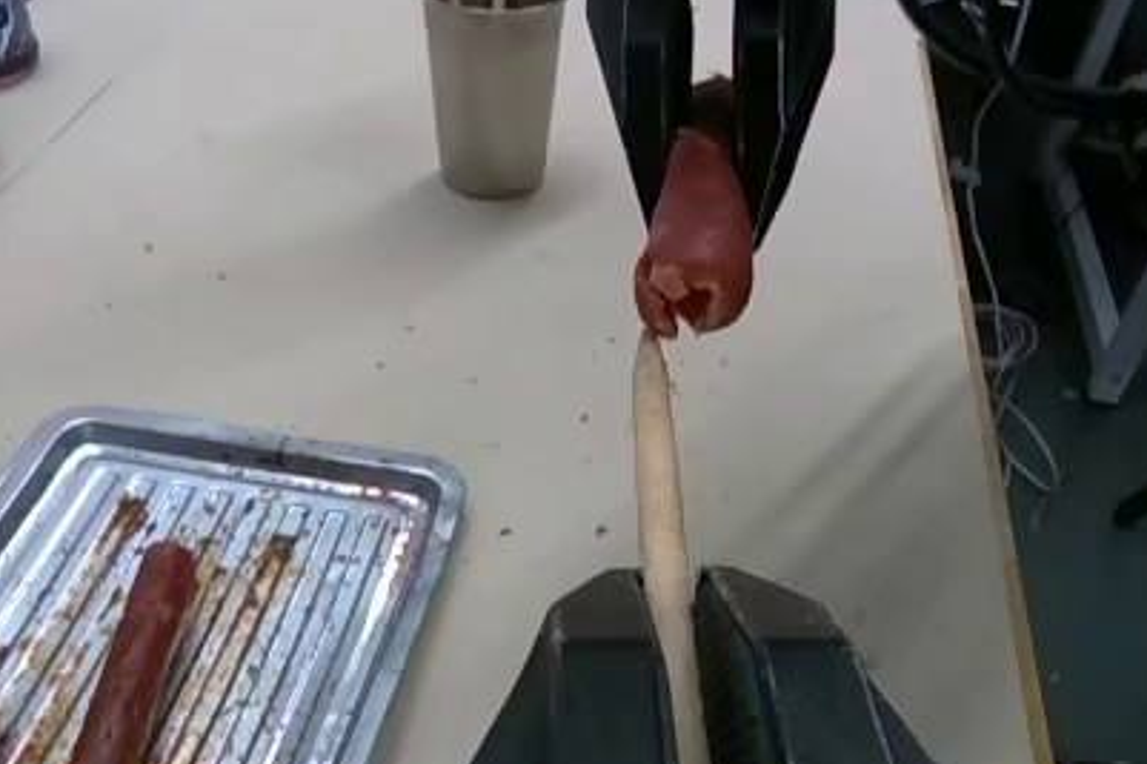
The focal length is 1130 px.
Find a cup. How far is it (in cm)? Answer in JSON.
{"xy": [493, 61], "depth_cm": 45.5}
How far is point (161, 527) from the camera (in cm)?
33.3
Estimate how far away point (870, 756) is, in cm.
6.8
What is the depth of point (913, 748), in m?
0.070
